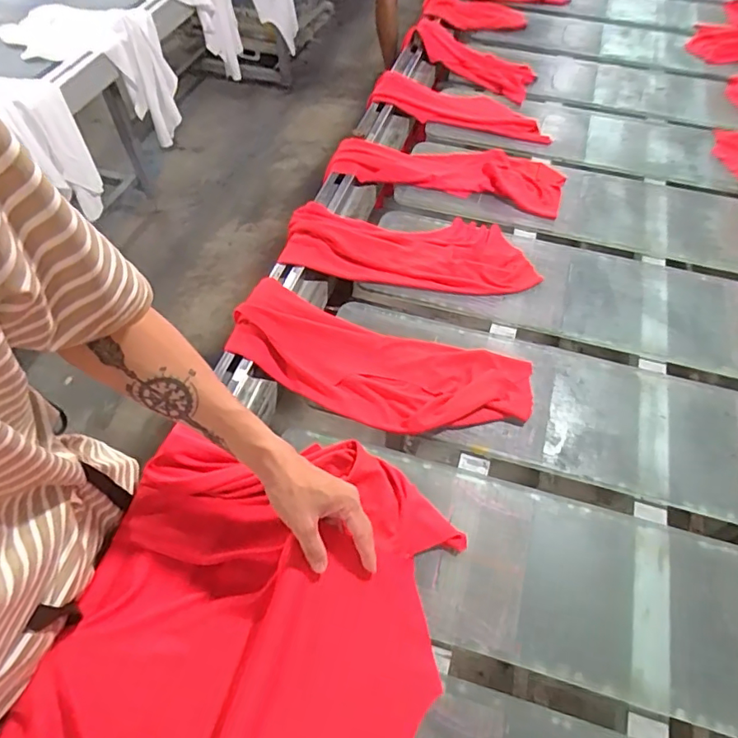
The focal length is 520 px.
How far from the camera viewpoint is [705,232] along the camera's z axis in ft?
3.125

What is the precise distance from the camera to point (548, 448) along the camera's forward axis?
2.266ft

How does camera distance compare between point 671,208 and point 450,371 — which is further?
point 671,208

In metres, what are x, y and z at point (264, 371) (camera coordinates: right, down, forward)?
(-0.149, 0.003, 0.748)

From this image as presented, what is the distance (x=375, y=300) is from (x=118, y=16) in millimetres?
1186

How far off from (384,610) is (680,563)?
360 mm

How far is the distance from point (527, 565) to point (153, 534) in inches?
16.98

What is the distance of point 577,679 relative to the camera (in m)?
0.545

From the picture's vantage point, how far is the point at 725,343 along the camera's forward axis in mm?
790

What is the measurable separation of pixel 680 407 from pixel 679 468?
0.105 m

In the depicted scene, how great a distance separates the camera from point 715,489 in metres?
0.665

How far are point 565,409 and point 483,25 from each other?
1430 mm

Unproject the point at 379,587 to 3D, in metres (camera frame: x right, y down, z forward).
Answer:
(0.011, 0.239, 0.573)

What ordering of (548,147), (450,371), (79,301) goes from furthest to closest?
1. (548,147)
2. (450,371)
3. (79,301)

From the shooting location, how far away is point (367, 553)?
56.7 centimetres

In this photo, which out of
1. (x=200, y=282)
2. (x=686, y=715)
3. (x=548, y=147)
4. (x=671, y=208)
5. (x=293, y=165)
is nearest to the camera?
(x=686, y=715)

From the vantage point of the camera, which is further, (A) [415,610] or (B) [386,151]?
(B) [386,151]

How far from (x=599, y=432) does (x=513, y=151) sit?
2.340 ft

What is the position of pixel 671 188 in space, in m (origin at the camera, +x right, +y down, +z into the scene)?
(0.618, -0.370, 1.054)

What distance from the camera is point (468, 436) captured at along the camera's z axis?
0.700 metres

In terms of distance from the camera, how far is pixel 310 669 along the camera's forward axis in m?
0.549

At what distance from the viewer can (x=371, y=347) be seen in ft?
2.525

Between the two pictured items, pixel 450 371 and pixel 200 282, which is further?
pixel 200 282
